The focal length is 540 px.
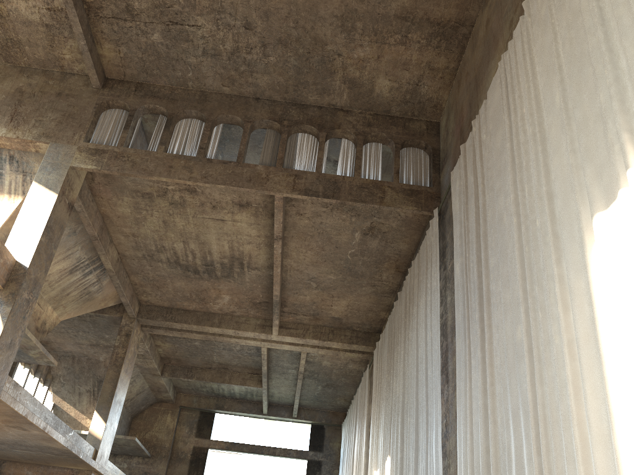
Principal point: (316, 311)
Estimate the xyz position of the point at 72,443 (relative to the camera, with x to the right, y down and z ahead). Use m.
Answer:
(-6.08, 3.30, 13.51)

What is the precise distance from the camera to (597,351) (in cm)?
467

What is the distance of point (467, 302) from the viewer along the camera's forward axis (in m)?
8.41

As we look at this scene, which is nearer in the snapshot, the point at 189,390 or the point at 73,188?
the point at 73,188

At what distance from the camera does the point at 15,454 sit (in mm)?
14586

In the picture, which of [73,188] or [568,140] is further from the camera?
[73,188]

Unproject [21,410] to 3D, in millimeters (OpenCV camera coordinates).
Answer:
(-5850, 1972, 10789)

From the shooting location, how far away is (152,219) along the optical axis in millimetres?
13931

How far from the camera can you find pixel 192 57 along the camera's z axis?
12141 mm

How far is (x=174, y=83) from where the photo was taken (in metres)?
12.8

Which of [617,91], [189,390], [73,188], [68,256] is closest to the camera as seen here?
[617,91]

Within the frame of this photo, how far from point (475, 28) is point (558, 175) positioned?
21.4 feet

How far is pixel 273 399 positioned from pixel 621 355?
2230 cm

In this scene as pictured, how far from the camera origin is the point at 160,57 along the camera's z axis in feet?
40.1

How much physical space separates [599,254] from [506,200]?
2785 millimetres

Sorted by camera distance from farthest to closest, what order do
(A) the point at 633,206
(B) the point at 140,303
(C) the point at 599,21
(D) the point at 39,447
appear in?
(B) the point at 140,303
(D) the point at 39,447
(C) the point at 599,21
(A) the point at 633,206

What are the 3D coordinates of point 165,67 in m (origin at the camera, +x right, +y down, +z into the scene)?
(-3.46, -5.57, 12.44)

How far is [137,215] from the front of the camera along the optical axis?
1385 cm

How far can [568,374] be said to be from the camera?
4996 mm

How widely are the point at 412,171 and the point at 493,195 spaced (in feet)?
16.7

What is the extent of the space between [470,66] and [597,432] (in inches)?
339

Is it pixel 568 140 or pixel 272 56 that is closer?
pixel 568 140

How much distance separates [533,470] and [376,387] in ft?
36.6
